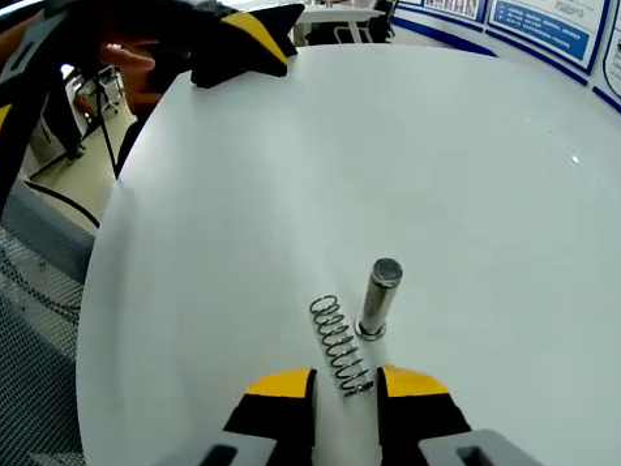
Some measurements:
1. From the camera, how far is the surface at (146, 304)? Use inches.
Along the camera's viewing axis, the surface at (146, 304) is 6.1 inches out.
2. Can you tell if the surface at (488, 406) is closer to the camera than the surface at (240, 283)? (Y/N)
Y
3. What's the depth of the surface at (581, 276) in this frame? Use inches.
The distance between the camera and the surface at (581, 276) comes out to 5.3 inches.
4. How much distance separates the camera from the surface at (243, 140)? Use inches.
The surface at (243, 140) lies at roughly 10.6 inches from the camera.
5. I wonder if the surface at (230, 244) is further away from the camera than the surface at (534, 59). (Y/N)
N
